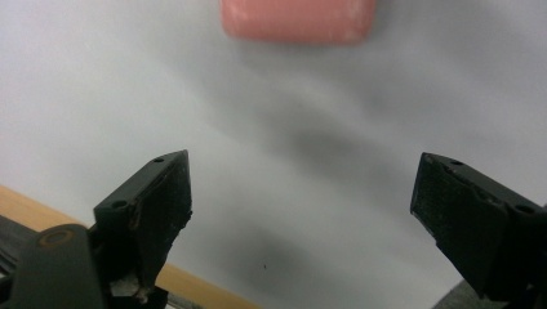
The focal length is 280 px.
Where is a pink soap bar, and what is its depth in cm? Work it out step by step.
Location: (327, 22)
Endpoints: (222, 21), (370, 21)
Apparent span = 370 − 222 = 148 px
True span ≈ 5.0 cm
Depth = focal length × true span ÷ apparent span = 280 × 5.0 ÷ 148 = 9.5 cm
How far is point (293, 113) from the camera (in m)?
0.134
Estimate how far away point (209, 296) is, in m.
0.186
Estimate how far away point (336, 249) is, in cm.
16.3
